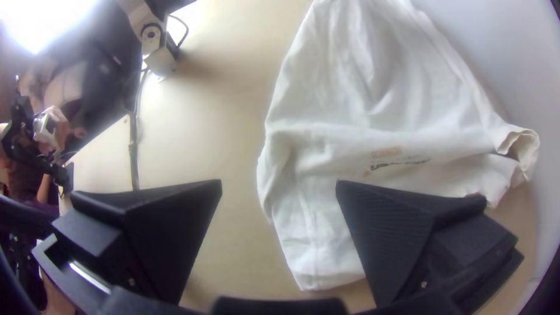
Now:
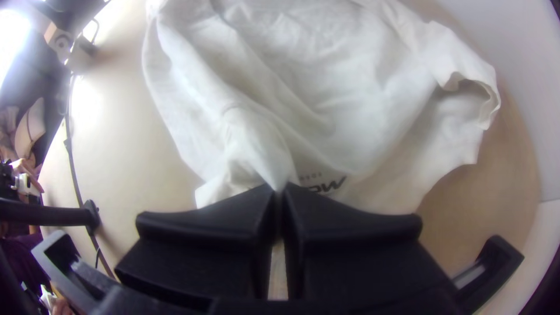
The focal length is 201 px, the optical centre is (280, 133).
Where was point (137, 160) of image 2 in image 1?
[244, 209]
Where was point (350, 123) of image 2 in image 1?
hidden
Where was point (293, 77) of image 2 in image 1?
[404, 174]
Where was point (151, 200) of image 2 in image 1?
[254, 249]
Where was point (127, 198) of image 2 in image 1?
[220, 239]
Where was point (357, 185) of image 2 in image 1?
hidden
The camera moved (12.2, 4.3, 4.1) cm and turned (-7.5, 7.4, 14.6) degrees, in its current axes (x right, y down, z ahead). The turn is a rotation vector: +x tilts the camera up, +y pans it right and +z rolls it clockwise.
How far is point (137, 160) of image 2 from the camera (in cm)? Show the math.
Same point in image 1: (244, 209)
Lens distortion: too large to triangulate
Depth by eye ≈ 20.2 cm
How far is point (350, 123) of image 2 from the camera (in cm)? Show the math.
Same point in image 1: hidden, so can't triangulate
Depth by eye ≈ 18.2 cm
